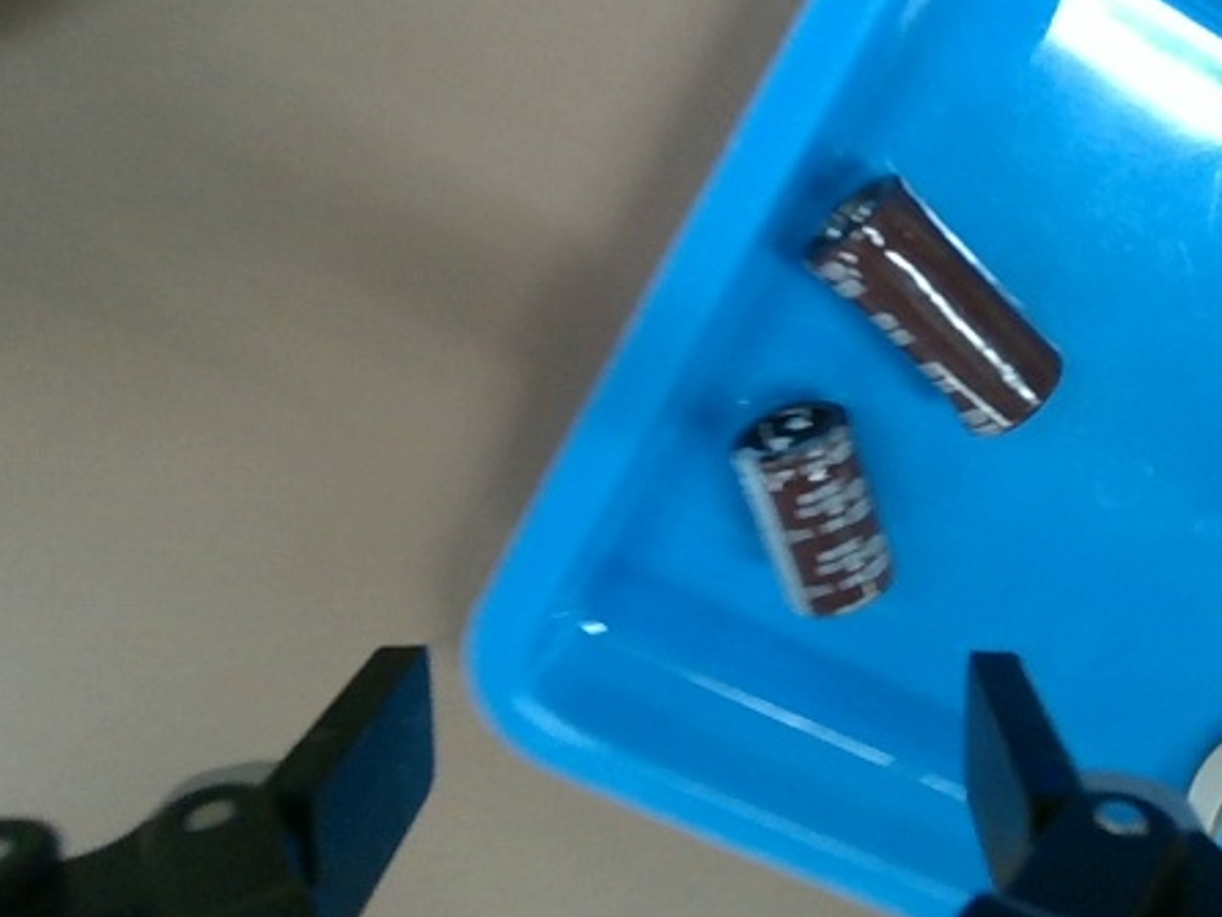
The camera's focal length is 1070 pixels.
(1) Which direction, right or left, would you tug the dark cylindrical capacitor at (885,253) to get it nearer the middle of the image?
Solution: left
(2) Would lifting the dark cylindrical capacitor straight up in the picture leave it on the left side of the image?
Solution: no
